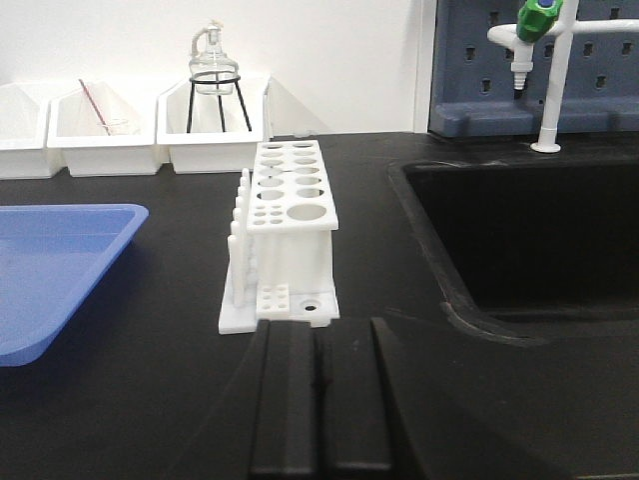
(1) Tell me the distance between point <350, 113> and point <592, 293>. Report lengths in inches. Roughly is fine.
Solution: 21
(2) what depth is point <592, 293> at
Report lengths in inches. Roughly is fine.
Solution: 34
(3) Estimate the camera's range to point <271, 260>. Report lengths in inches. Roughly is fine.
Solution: 16
